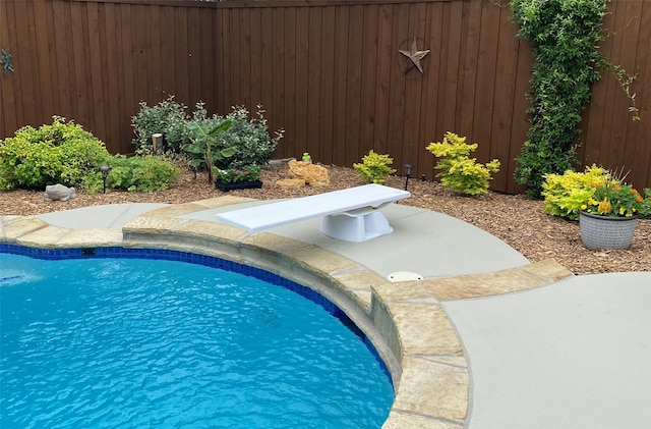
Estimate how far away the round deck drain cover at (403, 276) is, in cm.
445.7
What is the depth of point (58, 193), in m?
6.695
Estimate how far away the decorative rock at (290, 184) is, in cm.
745.3
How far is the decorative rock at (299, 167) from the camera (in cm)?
774.2
